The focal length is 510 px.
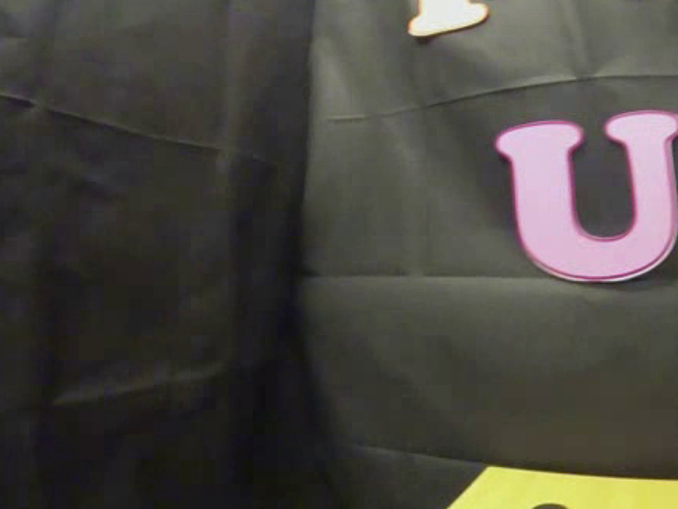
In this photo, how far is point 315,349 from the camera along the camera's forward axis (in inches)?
40.53

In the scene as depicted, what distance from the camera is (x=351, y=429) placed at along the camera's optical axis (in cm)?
95.5

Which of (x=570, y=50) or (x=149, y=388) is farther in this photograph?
(x=570, y=50)

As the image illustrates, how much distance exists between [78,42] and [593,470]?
1.119 meters

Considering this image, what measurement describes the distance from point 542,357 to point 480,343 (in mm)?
116

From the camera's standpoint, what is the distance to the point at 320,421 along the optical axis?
100.1 cm

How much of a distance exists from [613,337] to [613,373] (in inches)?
2.63

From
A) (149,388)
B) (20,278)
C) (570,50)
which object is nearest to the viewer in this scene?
(20,278)

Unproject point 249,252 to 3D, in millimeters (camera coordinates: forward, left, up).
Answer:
(912, 168, 7)

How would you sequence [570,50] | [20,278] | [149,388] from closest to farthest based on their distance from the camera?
[20,278]
[149,388]
[570,50]

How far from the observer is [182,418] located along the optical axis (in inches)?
27.38

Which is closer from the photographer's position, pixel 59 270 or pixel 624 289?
pixel 59 270

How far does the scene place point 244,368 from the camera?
2.799 feet

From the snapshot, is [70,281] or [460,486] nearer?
[70,281]

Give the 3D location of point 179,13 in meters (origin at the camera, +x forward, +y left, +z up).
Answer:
(0.787, 0.296, 0.518)

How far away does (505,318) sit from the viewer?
81.3 centimetres

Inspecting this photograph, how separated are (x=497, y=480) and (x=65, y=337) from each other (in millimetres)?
667

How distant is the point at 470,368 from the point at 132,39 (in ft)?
2.844

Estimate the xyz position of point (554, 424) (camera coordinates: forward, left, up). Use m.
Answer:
(0.730, -0.366, -0.320)

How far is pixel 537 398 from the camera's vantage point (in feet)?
2.481

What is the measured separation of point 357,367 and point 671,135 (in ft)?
2.567

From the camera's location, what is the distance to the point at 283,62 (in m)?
1.088

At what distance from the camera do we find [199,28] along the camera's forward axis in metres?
0.838
